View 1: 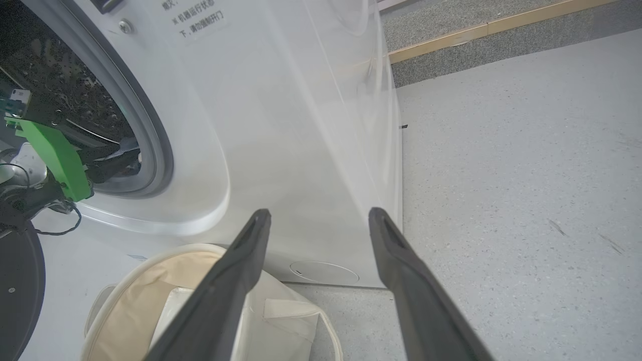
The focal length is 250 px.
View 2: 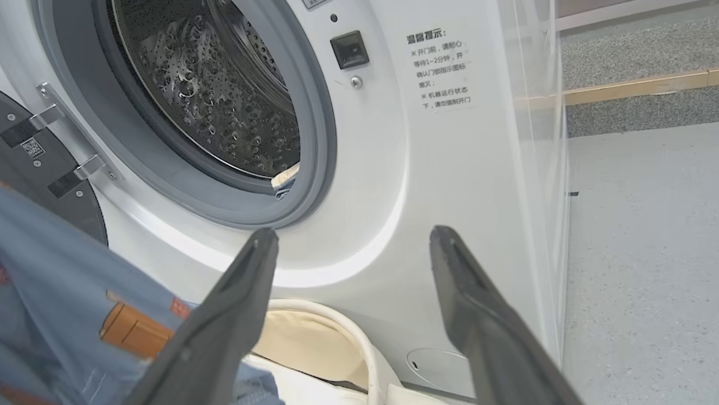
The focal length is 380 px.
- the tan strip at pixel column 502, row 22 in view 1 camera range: 63.4 centimetres.
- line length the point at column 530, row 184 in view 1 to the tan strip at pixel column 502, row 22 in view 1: 47.1 centimetres.
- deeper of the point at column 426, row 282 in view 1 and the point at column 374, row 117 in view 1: The point at column 374, row 117 in view 1.
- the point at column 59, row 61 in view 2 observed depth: 38.9 centimetres.
